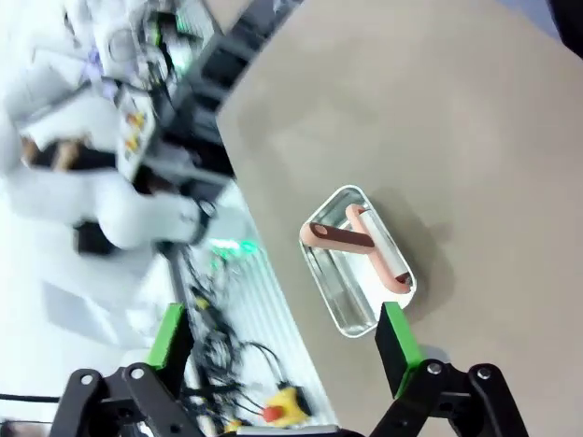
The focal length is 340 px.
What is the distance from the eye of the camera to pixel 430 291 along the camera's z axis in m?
0.398

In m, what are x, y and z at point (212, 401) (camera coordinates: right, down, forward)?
(-0.235, 0.546, 0.887)

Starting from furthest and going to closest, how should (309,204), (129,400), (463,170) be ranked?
(309,204), (463,170), (129,400)

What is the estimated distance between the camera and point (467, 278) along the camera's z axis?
1.200ft

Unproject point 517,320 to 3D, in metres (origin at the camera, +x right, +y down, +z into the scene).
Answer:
(0.254, 0.114, 0.310)

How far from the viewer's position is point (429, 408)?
3.07 inches

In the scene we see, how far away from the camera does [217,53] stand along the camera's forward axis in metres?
1.684

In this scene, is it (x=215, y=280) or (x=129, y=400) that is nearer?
(x=129, y=400)

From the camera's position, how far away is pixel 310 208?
576 millimetres

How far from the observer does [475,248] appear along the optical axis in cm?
36.5

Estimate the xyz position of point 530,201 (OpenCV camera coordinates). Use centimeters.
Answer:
(27.5, -2.1, 32.3)

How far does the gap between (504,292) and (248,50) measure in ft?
5.375

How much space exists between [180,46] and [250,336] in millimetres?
1745

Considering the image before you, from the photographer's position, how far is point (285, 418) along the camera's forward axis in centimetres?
64.2

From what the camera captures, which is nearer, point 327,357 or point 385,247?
point 385,247

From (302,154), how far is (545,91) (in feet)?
1.379

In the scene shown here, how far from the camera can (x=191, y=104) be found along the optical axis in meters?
1.812

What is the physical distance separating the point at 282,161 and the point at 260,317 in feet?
1.374

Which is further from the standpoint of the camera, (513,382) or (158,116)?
(158,116)

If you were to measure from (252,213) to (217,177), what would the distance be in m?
1.690

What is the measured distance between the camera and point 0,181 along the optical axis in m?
0.515

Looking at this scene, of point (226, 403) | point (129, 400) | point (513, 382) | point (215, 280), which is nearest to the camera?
point (129, 400)

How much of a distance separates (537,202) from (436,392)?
34.1 centimetres
